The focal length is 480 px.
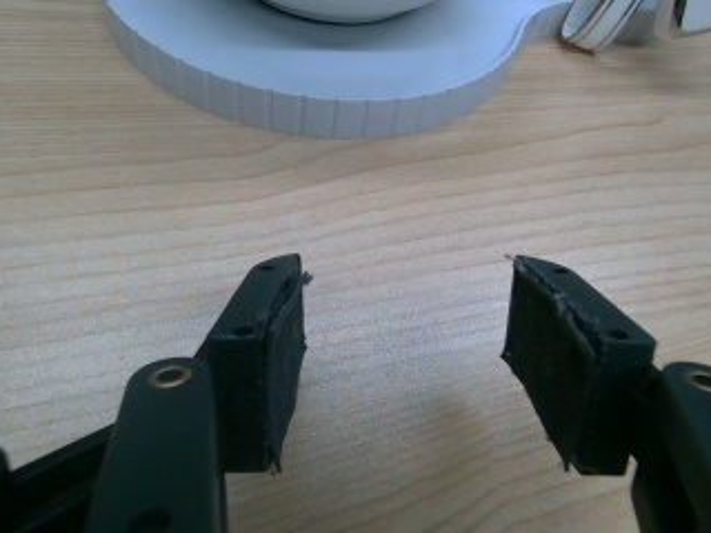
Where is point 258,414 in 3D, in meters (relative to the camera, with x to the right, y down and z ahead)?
(-0.015, 0.023, 0.073)

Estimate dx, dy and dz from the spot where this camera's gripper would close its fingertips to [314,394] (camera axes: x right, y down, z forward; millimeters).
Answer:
(-21, 23, 0)

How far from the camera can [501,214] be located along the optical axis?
5.99 inches

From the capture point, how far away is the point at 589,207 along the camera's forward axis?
6.28 inches

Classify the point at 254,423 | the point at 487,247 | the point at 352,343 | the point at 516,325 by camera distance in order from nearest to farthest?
the point at 254,423, the point at 516,325, the point at 352,343, the point at 487,247

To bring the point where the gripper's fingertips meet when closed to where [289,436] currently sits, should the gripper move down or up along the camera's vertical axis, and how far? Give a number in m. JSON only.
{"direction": "down", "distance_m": 0.031}

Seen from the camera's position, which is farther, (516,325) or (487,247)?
(487,247)

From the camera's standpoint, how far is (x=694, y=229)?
16.1 cm

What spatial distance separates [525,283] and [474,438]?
42 millimetres

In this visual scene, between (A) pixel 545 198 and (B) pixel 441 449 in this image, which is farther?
(A) pixel 545 198

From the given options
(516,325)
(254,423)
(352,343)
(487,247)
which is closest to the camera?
(254,423)

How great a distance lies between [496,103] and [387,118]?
0.171 ft

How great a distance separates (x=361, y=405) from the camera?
4.43 inches

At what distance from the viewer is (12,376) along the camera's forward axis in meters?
0.105

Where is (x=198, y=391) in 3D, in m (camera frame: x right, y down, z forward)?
(-0.021, 0.017, 0.064)

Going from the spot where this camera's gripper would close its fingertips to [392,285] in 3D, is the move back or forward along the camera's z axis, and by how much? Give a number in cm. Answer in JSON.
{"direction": "forward", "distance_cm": 1.9}

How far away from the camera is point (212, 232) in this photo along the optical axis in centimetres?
13.3

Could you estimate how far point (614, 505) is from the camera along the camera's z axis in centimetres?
10.8

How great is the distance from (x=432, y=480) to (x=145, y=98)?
143 mm

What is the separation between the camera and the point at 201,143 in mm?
150

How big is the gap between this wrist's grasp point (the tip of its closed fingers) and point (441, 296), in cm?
2.3

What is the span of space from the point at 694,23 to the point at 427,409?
0.188 metres

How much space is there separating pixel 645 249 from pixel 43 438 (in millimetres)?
172

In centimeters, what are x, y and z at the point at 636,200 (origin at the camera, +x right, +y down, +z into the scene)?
(9.7, -2.3, 16.5)

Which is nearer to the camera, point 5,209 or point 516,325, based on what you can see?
point 516,325

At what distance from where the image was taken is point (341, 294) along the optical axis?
0.421 feet

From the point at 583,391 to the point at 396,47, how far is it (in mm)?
139
